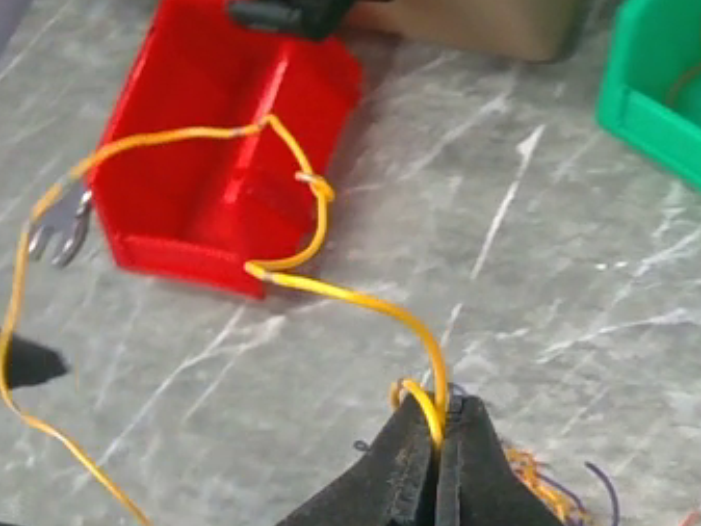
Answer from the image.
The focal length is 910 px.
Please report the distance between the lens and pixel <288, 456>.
about 525 mm
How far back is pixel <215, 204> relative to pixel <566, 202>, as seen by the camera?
about 129 mm
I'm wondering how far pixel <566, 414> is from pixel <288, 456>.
about 167 mm
